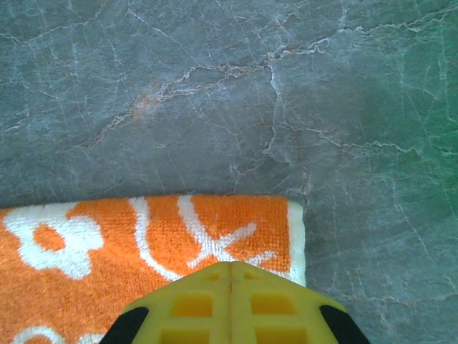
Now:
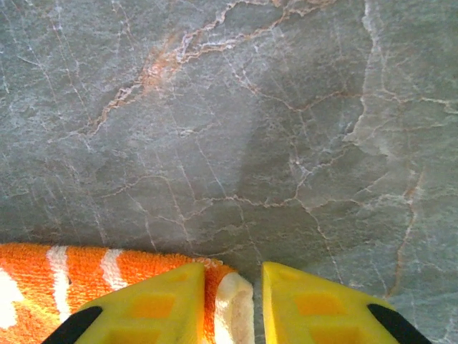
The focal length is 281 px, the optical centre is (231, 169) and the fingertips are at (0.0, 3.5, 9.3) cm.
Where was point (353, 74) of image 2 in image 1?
[267, 112]
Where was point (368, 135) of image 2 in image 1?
[277, 150]
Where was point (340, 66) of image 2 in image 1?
[259, 107]
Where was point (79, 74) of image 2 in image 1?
[86, 105]
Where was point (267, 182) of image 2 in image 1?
[215, 181]
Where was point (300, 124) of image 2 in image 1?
[236, 142]
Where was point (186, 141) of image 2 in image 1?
[160, 153]
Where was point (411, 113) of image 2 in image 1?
[301, 137]
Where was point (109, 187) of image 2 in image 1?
[101, 186]
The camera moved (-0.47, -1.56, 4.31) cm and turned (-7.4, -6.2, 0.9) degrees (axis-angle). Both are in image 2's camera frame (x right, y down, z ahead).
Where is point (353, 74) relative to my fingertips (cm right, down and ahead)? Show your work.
In image 1: (267, 112)
Lens distortion: small
Without the rotation = (267, 112) rotated by (7.4, 6.2, -0.9) degrees = (299, 70)
Shift in x = 299 - 353 = -54 px
Pixels from centre = 299 - 231 = 68 px
Depth = (focal length * move right - pixels from centre * move ahead) / shift = (281 * (-0.47) - 68 * 4.31) / (-54) = (-132.07 - 293.08) / (-54) = -425.15 / (-54) = 7.9 cm
Right of the camera = (x - centre x) * depth / focal length = (353 - 231) * 7.9 / 281 = 3.4 cm
Down from the camera = (y - centre y) * depth / focal length = (74 - 169) * 7.9 / 281 = -2.7 cm
Offset = (right, down, depth) - fingertips = (3.4, -2.7, 7.9) - (0.0, 3.5, 9.3) = (3.4, -6.2, -1.4) cm
Between the fingers? no
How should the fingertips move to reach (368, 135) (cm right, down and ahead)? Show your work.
In image 1: (277, 150)
Lens distortion: small
Without the rotation = (277, 150) rotated by (7.4, 6.2, -0.9) degrees = (309, 111)
Shift in x = 309 - 368 = -59 px
Pixels from centre = 309 - 231 = 78 px
Depth = (focal length * move right - pixels from centre * move ahead) / shift = (281 * (-0.47) - 78 * 4.31) / (-59) = (-132.07 - 336.18) / (-59) = -468.25 / (-59) = 7.9 cm
Right of the camera = (x - centre x) * depth / focal length = (368 - 231) * 7.9 / 281 = 3.9 cm
Down from the camera = (y - centre y) * depth / focal length = (135 - 169) * 7.9 / 281 = -1.0 cm
Offset = (right, down, depth) - fingertips = (3.9, -1.0, 7.9) - (0.0, 3.5, 9.3) = (3.9, -4.5, -1.4) cm
Between the fingers? no
